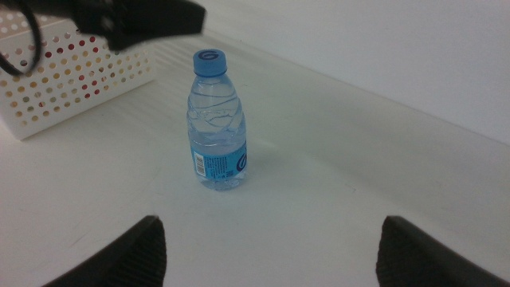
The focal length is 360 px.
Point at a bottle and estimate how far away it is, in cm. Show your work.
Position in the image: (217, 131)
Endpoints: (186, 121), (244, 117)
Size in the image = √((244 - 186)² + (121 - 117)²) = 58 px
True size ≈ 6.2 cm
Depth = focal length × true size / size in the image = 360 × 6.2 / 58 = 38.5 cm
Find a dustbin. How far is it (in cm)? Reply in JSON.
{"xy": [72, 76], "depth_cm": 51.4}
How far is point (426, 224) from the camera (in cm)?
40.1
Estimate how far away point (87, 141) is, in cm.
51.3
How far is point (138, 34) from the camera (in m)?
0.257
